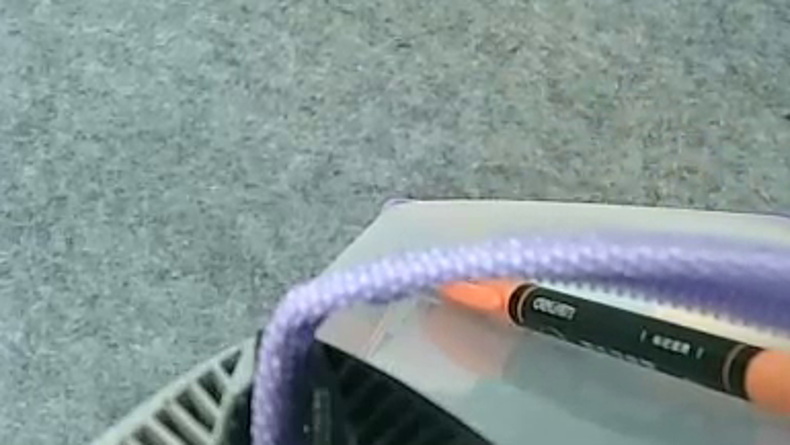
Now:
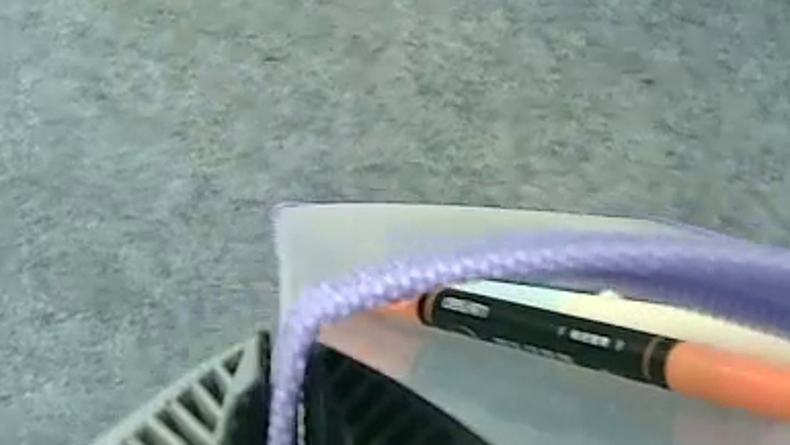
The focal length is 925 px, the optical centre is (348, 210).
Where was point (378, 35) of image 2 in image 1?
[514, 36]
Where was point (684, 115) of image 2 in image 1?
out of view
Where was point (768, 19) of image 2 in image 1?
out of view
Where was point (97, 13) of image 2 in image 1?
out of view
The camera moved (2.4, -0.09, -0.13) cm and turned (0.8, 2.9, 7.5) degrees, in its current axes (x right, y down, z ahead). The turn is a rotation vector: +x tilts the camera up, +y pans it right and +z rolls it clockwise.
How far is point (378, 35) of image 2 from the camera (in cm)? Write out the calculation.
Match in image 1: (514, 36)
Lens distortion: small
Corrected for the turn = (514, 36) rotated by (-0.8, -2.9, -7.5) degrees = (443, 34)
Disparity in x = 443 - 378 = 65 px
Pixels from centre = 443 - 348 = 95 px
Depth = (focal length · move right - pixels from centre · move ahead) / disparity = (925 · 2.4 - 95 · (-0.13)) / 65 = (2220 - (-12.35)) / 65 = 2232.35 / 65 = 34.3 cm
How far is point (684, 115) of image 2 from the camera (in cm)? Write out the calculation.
Match in image 1: out of view, so can't triangulate
Depth ≈ 34.0 cm
